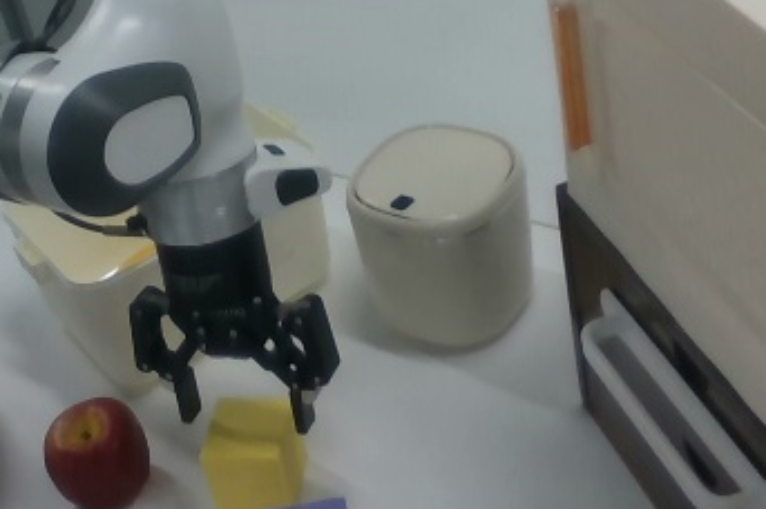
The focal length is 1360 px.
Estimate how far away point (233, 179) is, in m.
0.875
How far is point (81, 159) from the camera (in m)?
0.776
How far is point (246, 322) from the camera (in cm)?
93.3
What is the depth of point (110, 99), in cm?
78.0
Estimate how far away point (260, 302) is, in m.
0.924
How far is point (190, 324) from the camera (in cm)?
95.4
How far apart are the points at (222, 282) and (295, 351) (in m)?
0.091
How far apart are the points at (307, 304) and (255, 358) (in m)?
0.054
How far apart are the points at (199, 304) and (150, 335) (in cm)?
8.4
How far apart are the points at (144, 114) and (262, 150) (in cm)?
14.0
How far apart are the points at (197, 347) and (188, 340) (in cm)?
0.8
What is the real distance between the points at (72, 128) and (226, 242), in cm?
17.4
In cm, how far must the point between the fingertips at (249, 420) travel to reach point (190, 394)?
4.8
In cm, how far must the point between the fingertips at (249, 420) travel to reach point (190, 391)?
4.8
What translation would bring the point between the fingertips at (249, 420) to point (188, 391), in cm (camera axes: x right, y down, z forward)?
-4.4, -1.9, 0.9
